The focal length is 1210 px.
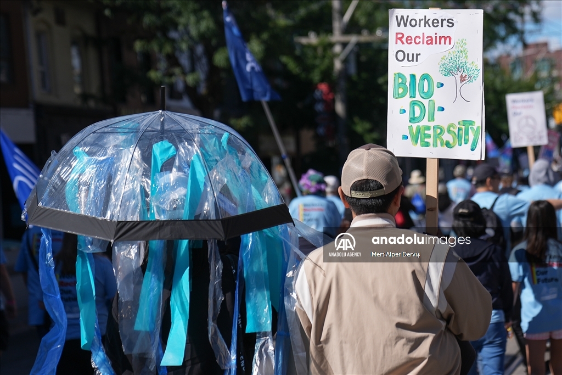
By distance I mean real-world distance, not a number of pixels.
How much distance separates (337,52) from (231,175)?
30.7m

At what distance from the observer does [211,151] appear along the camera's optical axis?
5.76m

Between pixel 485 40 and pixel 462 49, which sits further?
pixel 485 40

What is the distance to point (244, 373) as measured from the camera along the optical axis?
5.73m

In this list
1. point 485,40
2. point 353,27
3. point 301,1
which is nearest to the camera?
point 301,1

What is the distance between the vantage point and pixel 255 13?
29.2 m

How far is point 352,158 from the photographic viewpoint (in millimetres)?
4836

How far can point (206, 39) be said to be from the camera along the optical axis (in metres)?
29.7

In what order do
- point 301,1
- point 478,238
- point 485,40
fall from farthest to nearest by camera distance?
point 485,40 → point 301,1 → point 478,238

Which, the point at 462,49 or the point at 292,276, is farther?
the point at 462,49

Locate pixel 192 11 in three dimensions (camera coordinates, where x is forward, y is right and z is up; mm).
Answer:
(27812, -2027, 4054)

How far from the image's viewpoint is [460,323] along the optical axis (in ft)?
14.7

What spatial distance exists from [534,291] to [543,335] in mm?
334

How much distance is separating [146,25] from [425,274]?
25.5 meters

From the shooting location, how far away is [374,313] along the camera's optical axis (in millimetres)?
4480

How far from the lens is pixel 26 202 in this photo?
20.7 ft

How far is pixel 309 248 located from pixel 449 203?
1122cm

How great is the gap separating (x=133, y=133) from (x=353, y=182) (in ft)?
4.95

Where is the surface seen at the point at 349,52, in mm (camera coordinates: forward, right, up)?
(39219, 2217, 4363)

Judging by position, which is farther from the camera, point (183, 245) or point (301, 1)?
point (301, 1)

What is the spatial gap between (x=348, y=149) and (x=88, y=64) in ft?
29.1

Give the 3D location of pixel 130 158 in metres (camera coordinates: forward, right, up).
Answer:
(5.62, -0.70, 0.14)

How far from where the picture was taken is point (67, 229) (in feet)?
17.7
